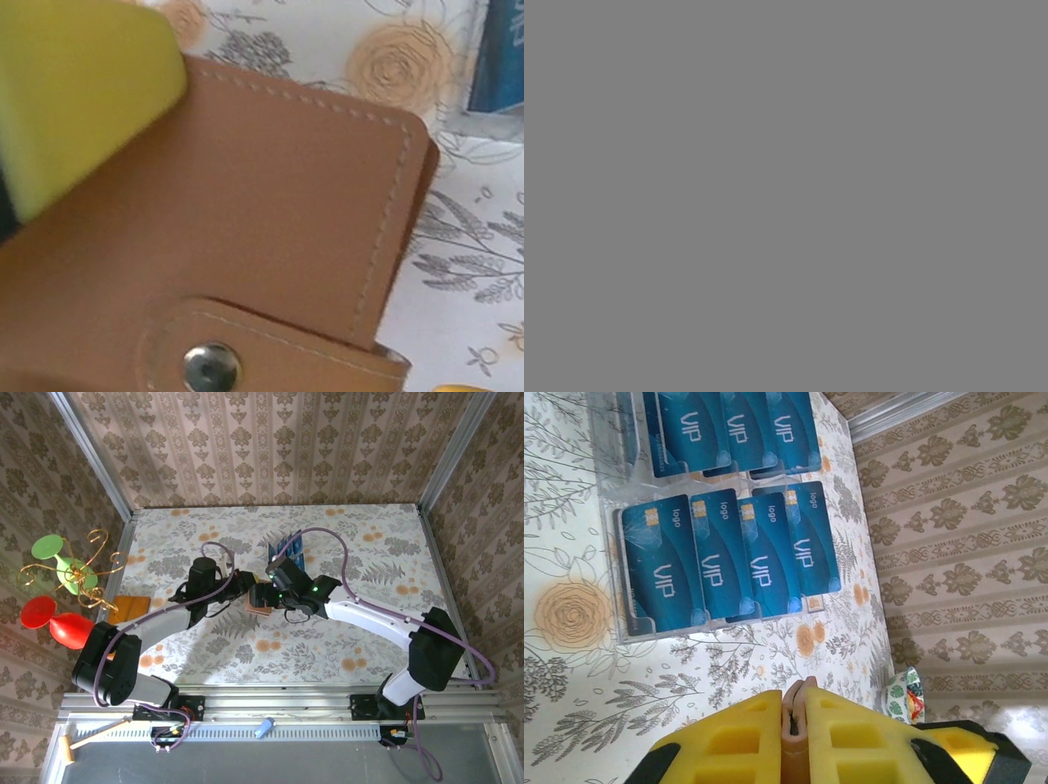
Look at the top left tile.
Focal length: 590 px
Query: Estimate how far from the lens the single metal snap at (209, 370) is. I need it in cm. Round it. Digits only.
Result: 10
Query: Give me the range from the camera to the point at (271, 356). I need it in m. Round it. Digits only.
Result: 0.10
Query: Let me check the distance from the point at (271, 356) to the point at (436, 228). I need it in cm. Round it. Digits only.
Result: 14
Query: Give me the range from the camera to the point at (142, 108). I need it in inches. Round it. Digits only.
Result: 4
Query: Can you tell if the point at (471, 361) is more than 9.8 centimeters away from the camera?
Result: Yes.
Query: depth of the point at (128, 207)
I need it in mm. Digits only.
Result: 101
